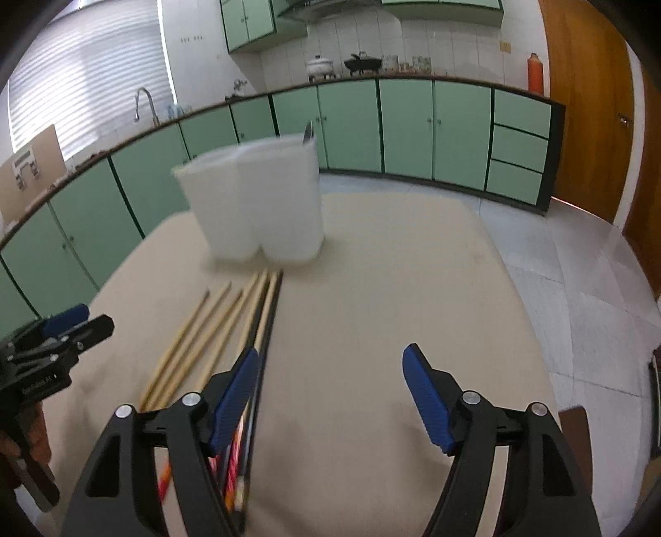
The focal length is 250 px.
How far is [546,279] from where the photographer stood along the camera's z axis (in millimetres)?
835

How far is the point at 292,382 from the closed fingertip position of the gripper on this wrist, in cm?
5.9

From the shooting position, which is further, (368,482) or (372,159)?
(372,159)

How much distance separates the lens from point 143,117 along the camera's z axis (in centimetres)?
118.9

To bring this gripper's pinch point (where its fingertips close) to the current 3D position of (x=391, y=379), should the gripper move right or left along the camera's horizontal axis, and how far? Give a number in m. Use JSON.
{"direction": "right", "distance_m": 0.040}

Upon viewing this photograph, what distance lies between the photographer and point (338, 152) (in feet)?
5.774

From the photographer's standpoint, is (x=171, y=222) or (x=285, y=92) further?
(x=285, y=92)

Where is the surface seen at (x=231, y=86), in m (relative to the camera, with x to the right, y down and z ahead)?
(-0.961, -1.882, 1.767)

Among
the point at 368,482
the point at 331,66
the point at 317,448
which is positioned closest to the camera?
the point at 368,482

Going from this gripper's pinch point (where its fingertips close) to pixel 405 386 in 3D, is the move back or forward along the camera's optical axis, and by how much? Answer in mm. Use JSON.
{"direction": "forward", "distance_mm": 26}

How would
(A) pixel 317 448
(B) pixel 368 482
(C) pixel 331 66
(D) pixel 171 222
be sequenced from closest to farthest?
(B) pixel 368 482 < (A) pixel 317 448 < (D) pixel 171 222 < (C) pixel 331 66

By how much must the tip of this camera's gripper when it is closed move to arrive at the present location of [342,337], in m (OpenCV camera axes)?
(0.008, 0.006, 0.063)

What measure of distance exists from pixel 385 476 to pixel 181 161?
1717mm

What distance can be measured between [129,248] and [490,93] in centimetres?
228.2

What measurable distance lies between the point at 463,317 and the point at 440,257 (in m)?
0.081

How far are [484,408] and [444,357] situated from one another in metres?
0.108

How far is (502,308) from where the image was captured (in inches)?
7.31

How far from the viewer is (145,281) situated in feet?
0.951

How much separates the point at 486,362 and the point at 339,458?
4.78 inches

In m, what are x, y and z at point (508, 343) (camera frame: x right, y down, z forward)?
(0.140, 0.048, 0.161)

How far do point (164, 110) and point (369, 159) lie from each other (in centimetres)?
172.2

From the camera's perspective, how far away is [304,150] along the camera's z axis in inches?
7.57

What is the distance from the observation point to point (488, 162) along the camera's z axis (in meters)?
1.215

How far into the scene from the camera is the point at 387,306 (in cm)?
20.9

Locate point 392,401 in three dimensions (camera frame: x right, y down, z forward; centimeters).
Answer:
(4.0, 7.8, 14.8)

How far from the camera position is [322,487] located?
11.1 cm
